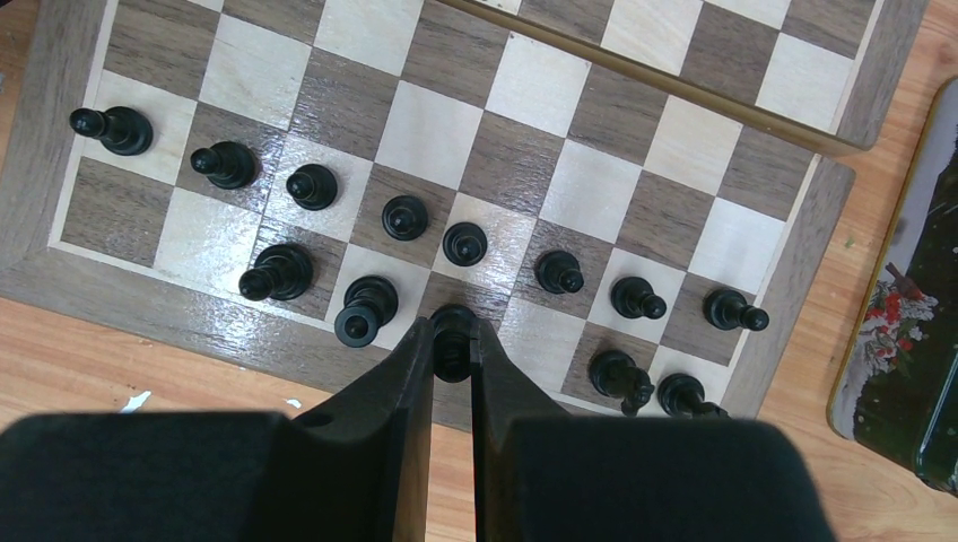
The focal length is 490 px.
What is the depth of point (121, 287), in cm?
16.7
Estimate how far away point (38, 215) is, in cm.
16.2
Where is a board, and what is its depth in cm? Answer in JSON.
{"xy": [450, 113], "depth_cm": 16.9}
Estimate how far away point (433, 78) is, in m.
0.166
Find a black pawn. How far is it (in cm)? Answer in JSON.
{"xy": [118, 127], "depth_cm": 15.0}
